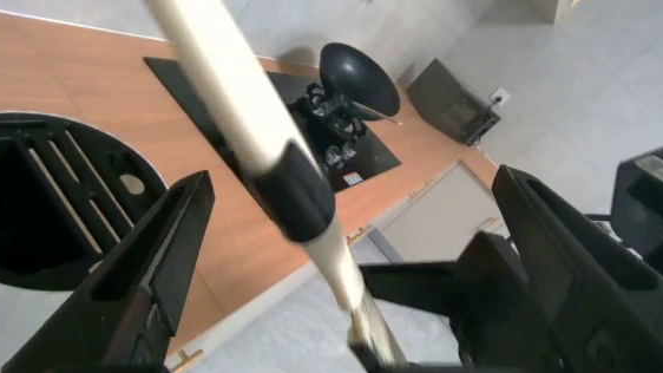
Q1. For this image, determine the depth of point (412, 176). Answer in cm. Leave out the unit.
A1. 114.1

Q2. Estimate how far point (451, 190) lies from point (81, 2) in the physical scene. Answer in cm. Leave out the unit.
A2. 141.7

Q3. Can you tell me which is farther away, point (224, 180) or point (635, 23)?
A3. point (635, 23)

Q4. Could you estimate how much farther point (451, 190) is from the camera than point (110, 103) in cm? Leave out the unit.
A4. 108.7

